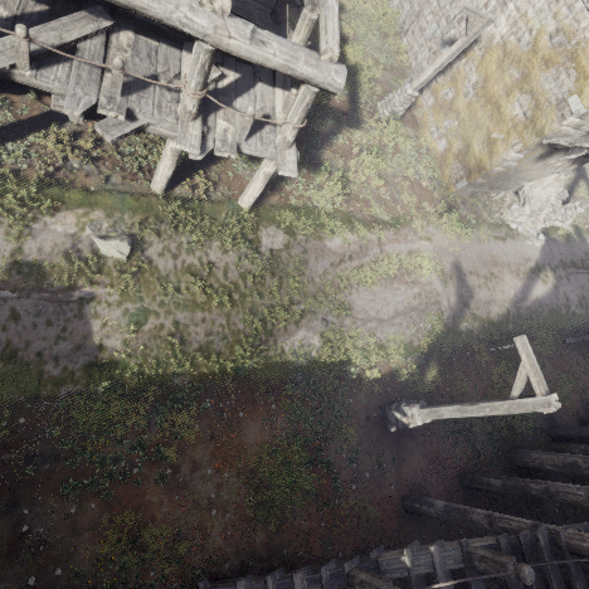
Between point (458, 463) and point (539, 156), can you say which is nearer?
point (458, 463)

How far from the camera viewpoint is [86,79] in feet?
25.1

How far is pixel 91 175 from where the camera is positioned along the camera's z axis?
10.1m

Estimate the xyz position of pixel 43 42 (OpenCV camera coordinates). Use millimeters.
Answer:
(-4758, -4799, 7309)

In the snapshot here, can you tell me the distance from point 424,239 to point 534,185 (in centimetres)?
734

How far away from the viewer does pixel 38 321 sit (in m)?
8.47

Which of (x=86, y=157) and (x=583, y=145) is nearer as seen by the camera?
(x=86, y=157)

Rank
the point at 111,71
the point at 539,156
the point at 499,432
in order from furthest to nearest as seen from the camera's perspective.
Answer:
the point at 539,156
the point at 499,432
the point at 111,71

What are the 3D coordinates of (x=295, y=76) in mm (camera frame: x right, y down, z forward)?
(16, -4500, 7897)

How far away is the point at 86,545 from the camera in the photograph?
314 inches

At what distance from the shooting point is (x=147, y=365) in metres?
9.30

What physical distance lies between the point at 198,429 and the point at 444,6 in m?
19.9

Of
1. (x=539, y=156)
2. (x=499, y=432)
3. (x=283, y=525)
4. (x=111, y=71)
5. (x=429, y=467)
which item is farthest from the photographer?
(x=539, y=156)

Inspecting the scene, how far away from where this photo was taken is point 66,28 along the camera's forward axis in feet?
24.9

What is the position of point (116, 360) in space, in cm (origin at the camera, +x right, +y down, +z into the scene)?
(-387, 140, 900)

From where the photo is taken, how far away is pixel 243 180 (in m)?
12.4

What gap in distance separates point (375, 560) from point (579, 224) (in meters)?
20.4

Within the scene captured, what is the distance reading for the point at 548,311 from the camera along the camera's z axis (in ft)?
55.9

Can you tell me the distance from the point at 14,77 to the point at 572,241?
22.8 m

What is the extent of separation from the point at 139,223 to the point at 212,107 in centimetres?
340

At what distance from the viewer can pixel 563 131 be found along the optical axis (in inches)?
525

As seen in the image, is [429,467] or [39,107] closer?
[39,107]

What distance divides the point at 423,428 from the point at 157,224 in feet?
31.9
